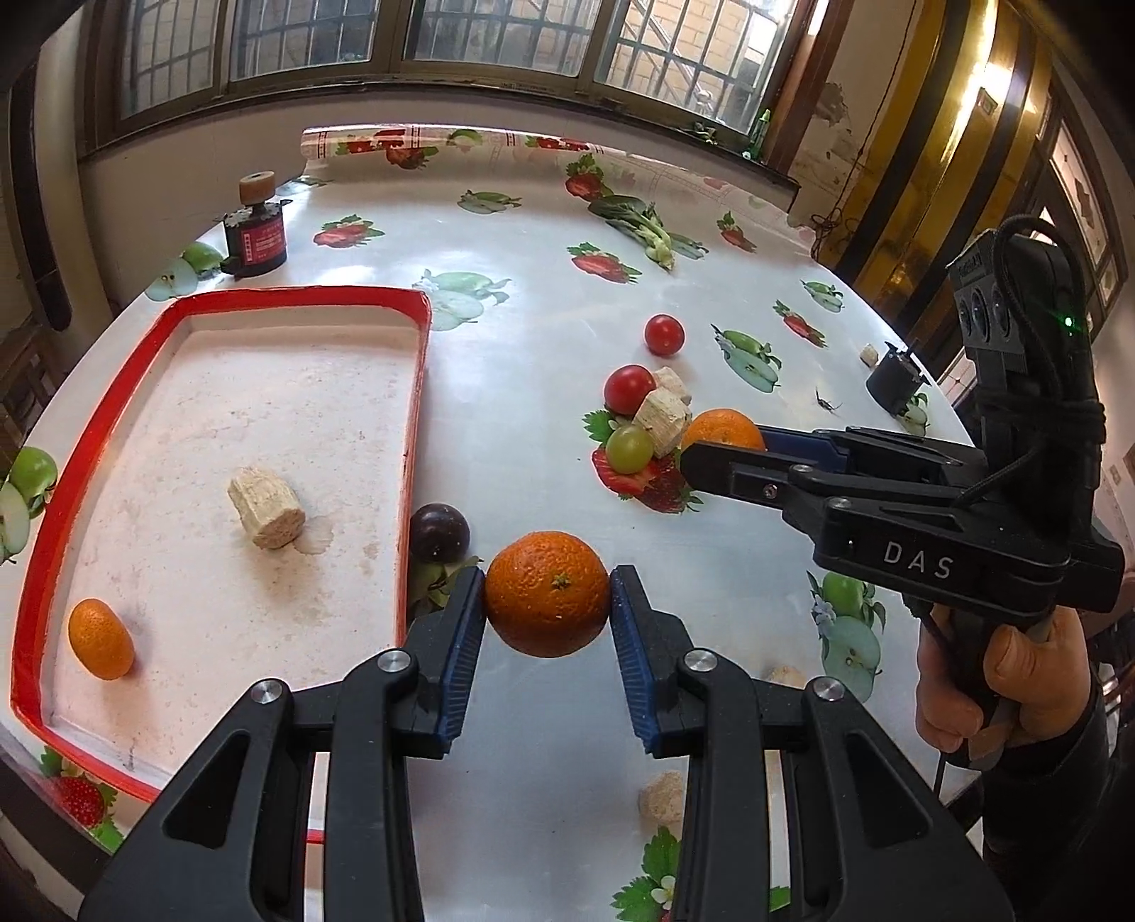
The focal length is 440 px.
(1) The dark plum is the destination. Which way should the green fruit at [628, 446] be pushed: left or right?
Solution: left
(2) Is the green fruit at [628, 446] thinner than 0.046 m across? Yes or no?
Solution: yes
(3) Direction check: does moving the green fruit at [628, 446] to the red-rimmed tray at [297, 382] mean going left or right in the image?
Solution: left
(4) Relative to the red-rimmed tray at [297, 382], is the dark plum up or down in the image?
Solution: down
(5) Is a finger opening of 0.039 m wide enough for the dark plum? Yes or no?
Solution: yes
